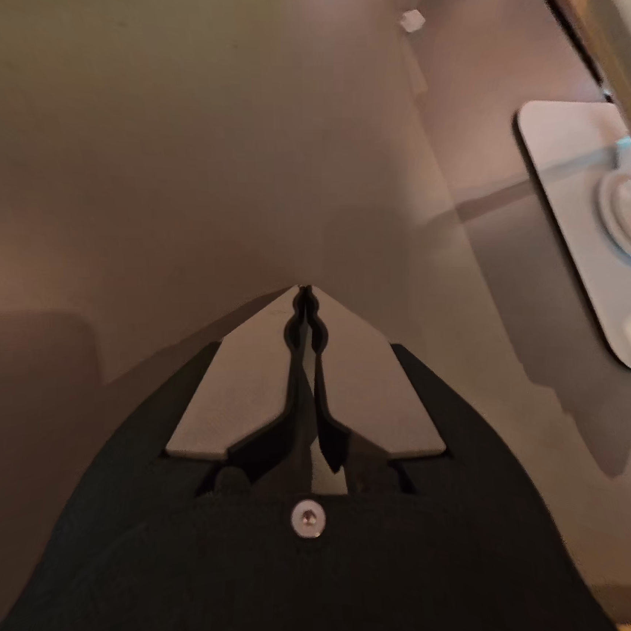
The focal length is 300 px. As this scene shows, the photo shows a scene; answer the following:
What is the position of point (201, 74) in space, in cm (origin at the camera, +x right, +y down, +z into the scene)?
(-6.6, -14.1, 17.1)

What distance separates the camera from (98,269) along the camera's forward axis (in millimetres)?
133

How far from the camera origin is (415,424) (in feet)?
0.23

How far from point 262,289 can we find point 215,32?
16.6 centimetres

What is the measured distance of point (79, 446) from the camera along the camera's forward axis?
11.6 cm

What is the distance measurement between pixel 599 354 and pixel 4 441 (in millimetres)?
330

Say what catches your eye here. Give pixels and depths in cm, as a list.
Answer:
- grey tabletop [221, 154]: 16.3 cm

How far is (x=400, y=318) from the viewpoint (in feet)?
0.56

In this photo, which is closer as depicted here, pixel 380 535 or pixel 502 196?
pixel 380 535

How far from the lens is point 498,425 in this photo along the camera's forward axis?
0.17 m

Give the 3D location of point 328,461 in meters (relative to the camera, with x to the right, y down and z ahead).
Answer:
(0.006, 0.069, 0.140)

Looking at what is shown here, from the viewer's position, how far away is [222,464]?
0.06 metres

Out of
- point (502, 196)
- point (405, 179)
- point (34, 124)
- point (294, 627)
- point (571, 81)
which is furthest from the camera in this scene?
point (571, 81)

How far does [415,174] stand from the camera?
0.20 m

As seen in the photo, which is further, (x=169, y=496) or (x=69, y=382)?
(x=69, y=382)

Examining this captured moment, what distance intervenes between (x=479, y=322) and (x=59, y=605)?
0.671ft

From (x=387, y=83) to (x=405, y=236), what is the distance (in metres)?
0.12

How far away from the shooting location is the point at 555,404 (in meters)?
0.19
